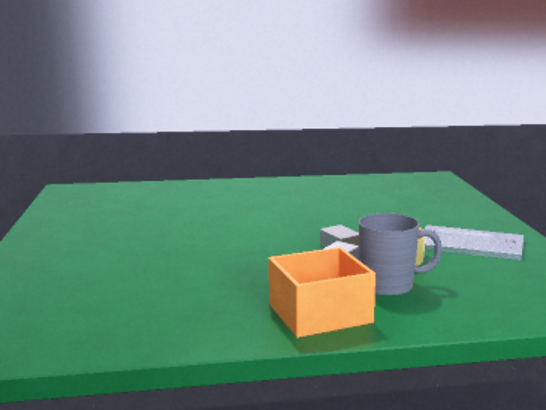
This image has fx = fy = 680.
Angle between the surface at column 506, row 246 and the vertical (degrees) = 89
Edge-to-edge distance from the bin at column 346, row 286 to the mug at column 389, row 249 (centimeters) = 3.1
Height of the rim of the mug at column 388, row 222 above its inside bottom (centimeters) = 8.8
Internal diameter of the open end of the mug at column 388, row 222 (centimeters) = 7.8
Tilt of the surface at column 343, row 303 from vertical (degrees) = 0
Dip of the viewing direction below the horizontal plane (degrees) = 17
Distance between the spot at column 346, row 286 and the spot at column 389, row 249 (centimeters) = 11.1
